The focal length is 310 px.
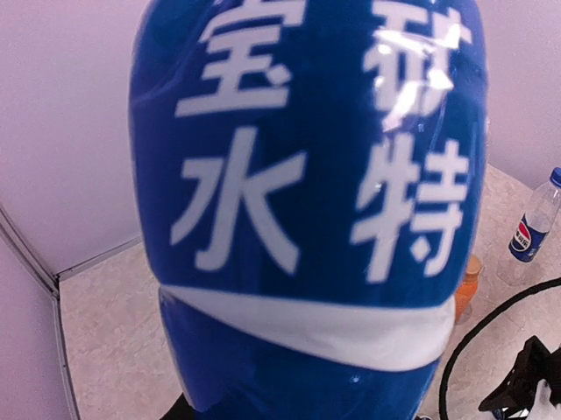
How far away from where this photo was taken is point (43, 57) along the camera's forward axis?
1.185 ft

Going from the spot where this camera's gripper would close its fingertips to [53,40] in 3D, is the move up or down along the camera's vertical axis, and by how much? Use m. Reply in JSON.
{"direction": "up", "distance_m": 0.331}

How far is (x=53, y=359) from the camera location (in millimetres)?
427

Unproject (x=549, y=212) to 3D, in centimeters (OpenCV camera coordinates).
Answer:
(41.5, 0.2, 35.4)

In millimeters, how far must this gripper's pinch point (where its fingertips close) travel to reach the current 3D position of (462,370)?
422

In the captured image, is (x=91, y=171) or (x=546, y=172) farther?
(x=546, y=172)

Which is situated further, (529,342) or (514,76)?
(514,76)

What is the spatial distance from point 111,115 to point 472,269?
0.640 m

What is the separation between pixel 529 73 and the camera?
0.576 meters

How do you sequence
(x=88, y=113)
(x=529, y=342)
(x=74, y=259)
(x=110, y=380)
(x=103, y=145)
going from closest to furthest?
(x=529, y=342) < (x=110, y=380) < (x=88, y=113) < (x=103, y=145) < (x=74, y=259)

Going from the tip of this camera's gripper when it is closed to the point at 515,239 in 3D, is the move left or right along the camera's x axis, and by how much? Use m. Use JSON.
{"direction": "right", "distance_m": 0.398}

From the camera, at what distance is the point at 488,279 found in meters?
0.474

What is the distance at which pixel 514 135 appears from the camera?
0.698 meters

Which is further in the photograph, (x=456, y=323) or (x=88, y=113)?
(x=88, y=113)

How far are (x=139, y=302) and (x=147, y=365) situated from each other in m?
0.129

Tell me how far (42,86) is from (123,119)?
17.1 cm

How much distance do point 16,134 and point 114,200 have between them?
0.250 m

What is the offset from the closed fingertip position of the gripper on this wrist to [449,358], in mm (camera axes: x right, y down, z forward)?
(251, 172, 287)

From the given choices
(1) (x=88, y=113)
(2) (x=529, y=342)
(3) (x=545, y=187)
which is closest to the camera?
(2) (x=529, y=342)

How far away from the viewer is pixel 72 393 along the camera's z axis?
0.394 metres

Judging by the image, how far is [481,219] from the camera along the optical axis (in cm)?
59.1

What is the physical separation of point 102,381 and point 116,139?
1.420 feet

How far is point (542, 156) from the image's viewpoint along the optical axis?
0.640 metres

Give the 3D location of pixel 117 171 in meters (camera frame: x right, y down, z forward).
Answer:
(-0.325, -0.077, 0.555)

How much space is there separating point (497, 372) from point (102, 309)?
2.240 ft

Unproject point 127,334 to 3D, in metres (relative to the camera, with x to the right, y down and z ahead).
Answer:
(-0.263, 0.212, 0.456)

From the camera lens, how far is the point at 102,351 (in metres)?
0.429
